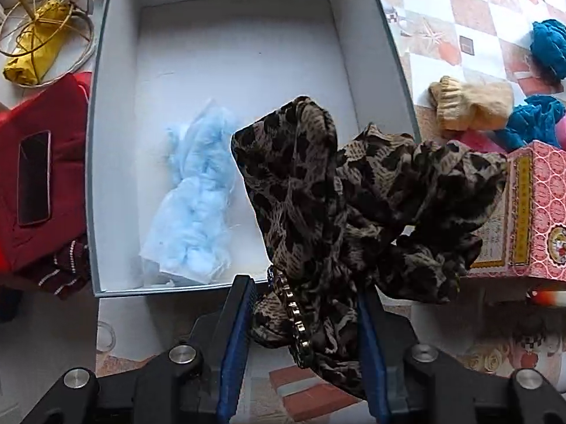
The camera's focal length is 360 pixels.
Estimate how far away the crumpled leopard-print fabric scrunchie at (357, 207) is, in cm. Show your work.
Actual span ≈ 7.3 cm
Opposite edges: (306, 368), (378, 128)
Apparent span = sqrt((378 - 306)^2 + (368 - 128)^2) = 251 px
Depth = focal length * actual span / apparent span = 360 * 7.3 / 251 = 10.5 cm
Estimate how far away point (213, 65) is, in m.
0.306
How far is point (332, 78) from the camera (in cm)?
32.1
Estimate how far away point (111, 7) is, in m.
0.213
